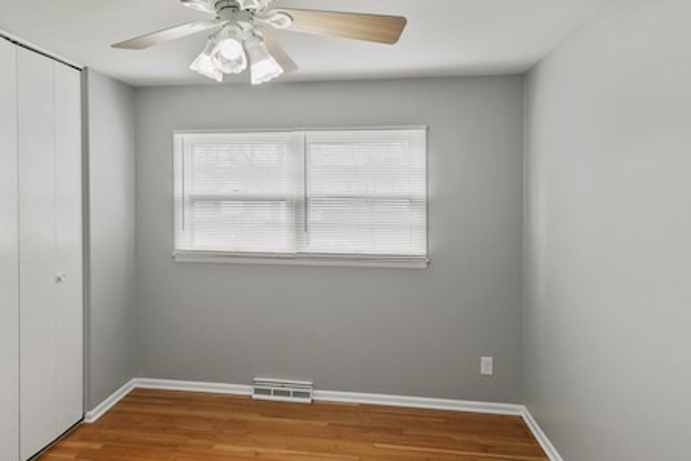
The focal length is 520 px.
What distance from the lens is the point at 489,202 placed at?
3.75 meters

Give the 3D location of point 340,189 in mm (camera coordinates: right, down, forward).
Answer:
(-46, -295, 3841)

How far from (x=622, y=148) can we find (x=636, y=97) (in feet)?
0.69

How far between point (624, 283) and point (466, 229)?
5.18 feet

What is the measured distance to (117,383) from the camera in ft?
12.2

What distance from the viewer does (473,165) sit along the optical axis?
375 cm

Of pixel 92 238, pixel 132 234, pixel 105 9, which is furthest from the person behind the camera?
pixel 132 234

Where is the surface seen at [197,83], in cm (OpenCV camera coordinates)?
(-111, -110, 386)

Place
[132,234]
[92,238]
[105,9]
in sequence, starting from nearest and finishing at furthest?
[105,9] → [92,238] → [132,234]

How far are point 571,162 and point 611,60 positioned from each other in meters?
0.59

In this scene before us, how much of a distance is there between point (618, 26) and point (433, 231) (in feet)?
5.79

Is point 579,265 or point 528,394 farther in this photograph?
point 528,394

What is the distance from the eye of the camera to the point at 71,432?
3.14m

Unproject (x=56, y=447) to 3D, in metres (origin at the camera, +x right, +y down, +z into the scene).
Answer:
(-1.75, 1.31, 2.93)

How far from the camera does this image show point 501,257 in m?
3.74

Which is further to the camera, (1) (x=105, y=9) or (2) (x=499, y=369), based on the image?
(2) (x=499, y=369)

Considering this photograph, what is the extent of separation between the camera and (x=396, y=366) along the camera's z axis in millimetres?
3812

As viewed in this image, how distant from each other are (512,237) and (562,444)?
1402mm

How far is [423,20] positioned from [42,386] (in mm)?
2901

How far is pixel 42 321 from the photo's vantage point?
2.87 m

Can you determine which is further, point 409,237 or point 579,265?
point 409,237

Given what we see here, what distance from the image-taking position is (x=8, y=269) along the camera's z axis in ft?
8.48

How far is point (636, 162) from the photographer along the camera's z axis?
2.15m
